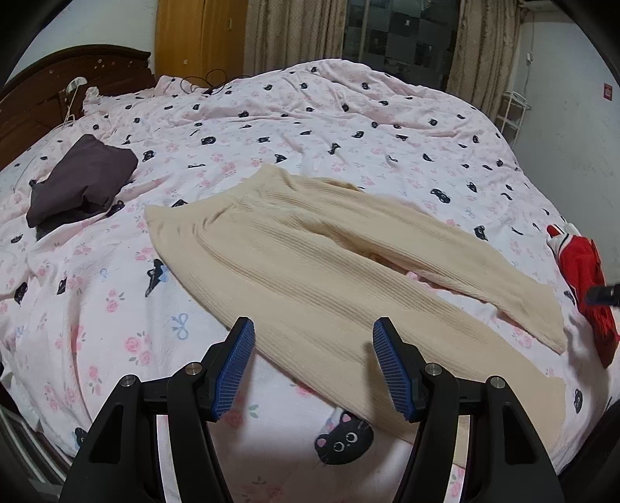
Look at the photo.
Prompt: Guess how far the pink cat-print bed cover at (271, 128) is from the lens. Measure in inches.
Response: 20.2 in

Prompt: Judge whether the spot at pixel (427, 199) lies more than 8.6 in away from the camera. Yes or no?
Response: Yes

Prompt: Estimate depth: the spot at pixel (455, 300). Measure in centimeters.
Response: 16.8 cm

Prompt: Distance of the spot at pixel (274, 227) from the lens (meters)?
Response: 0.211 m

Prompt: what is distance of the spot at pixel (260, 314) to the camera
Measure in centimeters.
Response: 14.2 cm

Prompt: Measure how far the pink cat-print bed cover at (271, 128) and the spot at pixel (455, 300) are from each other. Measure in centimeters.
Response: 54.2 cm

